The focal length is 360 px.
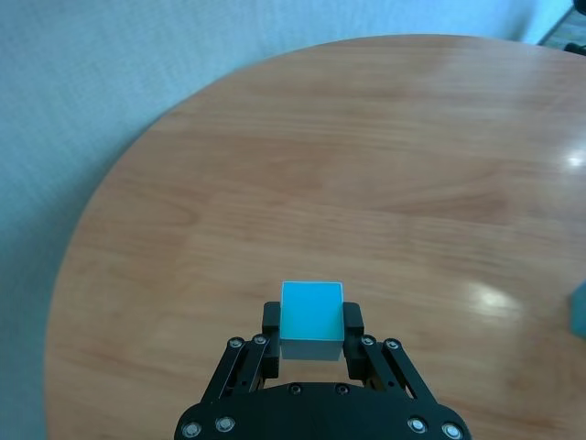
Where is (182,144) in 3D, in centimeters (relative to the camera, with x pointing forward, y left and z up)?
(36.5, 10.8, 8.1)

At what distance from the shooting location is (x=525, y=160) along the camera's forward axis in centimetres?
30.6

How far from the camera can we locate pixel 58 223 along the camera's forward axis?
37.4cm

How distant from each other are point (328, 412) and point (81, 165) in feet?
1.184

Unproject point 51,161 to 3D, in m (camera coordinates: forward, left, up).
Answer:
(0.340, 0.227, 0.059)

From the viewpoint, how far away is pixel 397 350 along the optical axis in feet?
0.463

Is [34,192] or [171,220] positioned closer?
[171,220]

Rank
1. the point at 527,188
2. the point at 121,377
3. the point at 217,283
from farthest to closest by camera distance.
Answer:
1. the point at 527,188
2. the point at 217,283
3. the point at 121,377

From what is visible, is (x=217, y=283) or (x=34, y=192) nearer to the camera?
(x=217, y=283)

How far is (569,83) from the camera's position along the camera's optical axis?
36.7cm

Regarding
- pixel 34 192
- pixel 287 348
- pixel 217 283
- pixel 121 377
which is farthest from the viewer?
pixel 34 192

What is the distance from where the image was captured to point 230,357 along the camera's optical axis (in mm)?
138

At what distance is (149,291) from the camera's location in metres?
0.260

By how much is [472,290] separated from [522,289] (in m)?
0.032

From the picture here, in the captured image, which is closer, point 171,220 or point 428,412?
point 428,412

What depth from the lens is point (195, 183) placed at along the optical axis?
0.327 meters

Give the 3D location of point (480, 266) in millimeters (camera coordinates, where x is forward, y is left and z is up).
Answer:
(248, -133, -29)

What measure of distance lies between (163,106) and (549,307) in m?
0.399

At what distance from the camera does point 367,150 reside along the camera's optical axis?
0.333m

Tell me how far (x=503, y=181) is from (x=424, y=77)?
169 millimetres

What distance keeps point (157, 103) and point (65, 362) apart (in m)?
0.276

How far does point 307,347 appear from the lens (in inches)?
6.55

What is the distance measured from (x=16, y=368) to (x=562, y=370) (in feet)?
1.736
